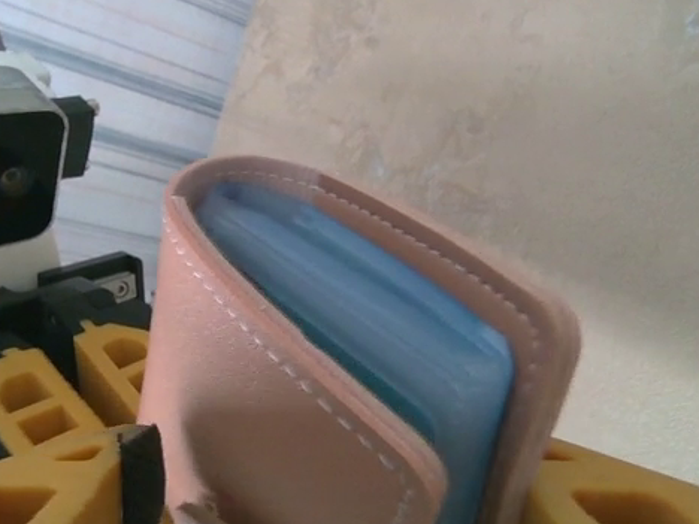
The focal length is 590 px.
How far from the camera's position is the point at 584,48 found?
272 millimetres

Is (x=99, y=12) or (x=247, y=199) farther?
(x=99, y=12)

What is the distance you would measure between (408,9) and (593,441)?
0.951 feet

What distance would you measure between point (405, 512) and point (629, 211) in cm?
21.3

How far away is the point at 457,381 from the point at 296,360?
18mm

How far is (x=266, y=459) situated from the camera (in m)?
0.078

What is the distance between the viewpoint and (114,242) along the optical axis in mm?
703

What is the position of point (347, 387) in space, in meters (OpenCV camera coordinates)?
(0.000, 0.014, 0.066)

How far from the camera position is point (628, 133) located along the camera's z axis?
248mm

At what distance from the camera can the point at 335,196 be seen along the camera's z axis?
0.285 ft

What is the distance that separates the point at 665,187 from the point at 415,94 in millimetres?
176

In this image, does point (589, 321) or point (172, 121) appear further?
point (172, 121)

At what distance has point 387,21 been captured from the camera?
16.13 inches

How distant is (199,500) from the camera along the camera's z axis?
9.6 cm

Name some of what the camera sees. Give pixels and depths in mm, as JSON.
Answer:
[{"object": "credit cards", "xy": [387, 332], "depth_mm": 73}]

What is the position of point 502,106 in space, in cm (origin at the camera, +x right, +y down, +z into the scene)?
(7.9, -8.0, 30.7)

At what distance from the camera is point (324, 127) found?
45.5cm

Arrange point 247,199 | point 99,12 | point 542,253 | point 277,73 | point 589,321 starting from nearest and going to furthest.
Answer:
1. point 247,199
2. point 589,321
3. point 542,253
4. point 277,73
5. point 99,12
